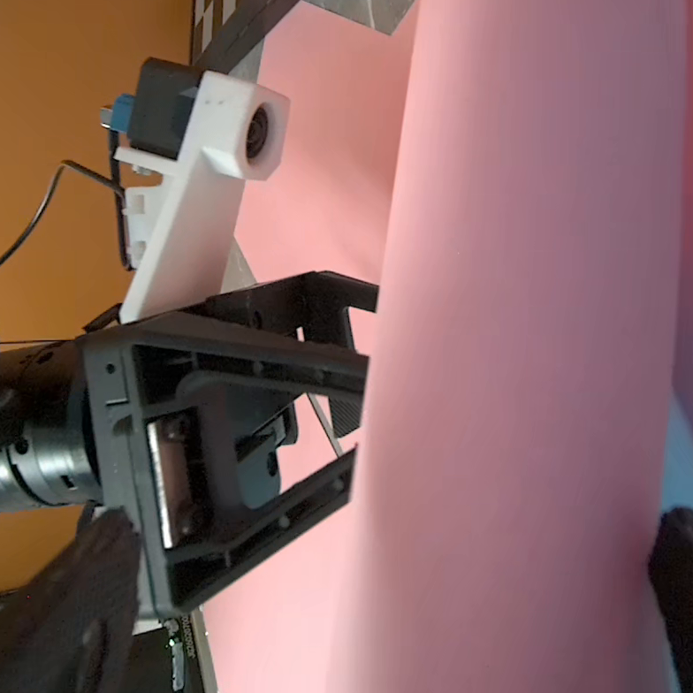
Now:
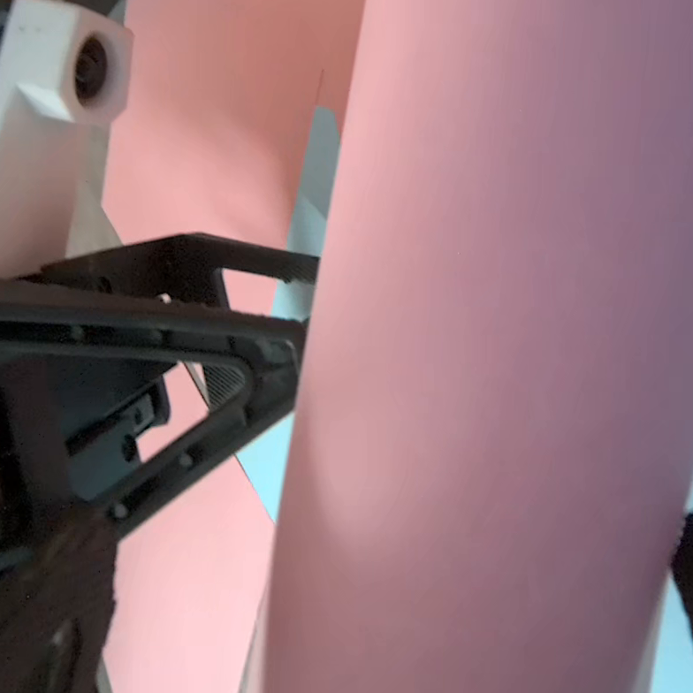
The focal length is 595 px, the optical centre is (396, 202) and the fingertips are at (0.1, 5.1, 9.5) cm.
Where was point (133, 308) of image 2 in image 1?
[297, 349]
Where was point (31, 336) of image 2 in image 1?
[222, 367]
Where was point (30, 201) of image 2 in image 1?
[203, 244]
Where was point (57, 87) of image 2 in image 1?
[233, 150]
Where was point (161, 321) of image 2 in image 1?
[320, 362]
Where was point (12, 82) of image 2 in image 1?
[198, 146]
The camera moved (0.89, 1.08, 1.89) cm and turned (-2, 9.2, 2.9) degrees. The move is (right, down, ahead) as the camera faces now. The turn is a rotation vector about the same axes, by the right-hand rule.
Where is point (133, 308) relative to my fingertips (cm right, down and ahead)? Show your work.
In image 1: (297, 349)
Lens distortion: small
Corrected for the turn = (297, 349) rotated by (2, -9.2, -2.9) degrees = (204, 340)
Parallax in x = 204 - 133 = 71 px
Pixels from centre = 204 - 396 = -192 px
Depth = (focal length * move right - pixels from centre * move ahead) / parallax = (595 * 0.89 - (-192) * 1.89) / 71 = (529.55 - (-362.88)) / 71 = 892.43 / 71 = 12.6 cm
Right of the camera = (x - centre x) * depth / focal length = (133 - 396) * 12.6 / 595 = -5.6 cm
Down from the camera = (y - centre y) * depth / focal length = (308 - 202) * 12.6 / 595 = 2.2 cm
From the fingertips = (right, down, depth) - fingertips = (-5.6, 2.2, 12.6) - (0.1, 5.1, 9.5) = (-5.7, -2.9, 3.1) cm
Would closing now pinch that exact spot? no
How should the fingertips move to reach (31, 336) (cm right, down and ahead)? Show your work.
In image 1: (222, 367)
Lens distortion: small
Corrected for the turn = (222, 367) rotated by (2, -9.2, -2.9) degrees = (123, 366)
Parallax in x = 123 - 31 = 92 px
Pixels from centre = 123 - 396 = -273 px
Depth = (focal length * move right - pixels from centre * move ahead) / parallax = (595 * 0.89 - (-273) * 1.89) / 92 = (529.55 - (-515.97)) / 92 = 1045.52 / 92 = 11.4 cm
Right of the camera ~ -7.0 cm
Down from the camera ~ 2.4 cm
From the fingertips = (right, down, depth) - fingertips = (-7.0, 2.4, 11.4) - (0.1, 5.1, 9.5) = (-7.1, -2.7, 1.9) cm
Would closing now pinch that exact spot? no
